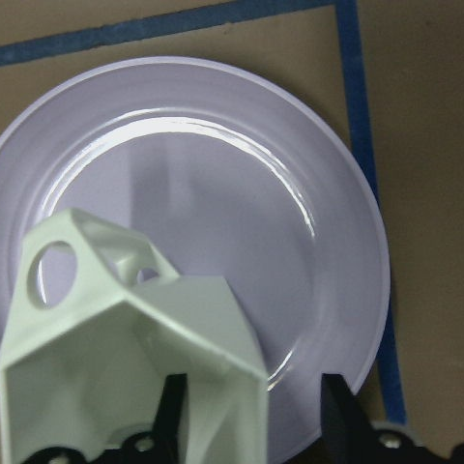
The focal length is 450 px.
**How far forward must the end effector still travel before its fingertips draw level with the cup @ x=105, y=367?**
approximately 15 millimeters

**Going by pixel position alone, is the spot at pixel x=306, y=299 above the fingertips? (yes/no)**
yes

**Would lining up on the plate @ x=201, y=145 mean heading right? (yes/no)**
no

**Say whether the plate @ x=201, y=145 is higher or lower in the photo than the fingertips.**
higher

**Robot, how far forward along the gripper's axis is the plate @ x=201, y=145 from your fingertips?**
approximately 65 millimeters

